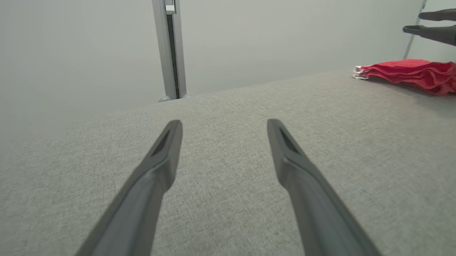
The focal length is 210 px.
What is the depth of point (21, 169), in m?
0.181
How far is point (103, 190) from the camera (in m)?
0.158
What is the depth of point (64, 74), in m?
0.498
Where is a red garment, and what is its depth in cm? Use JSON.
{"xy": [443, 78], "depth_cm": 30.9}
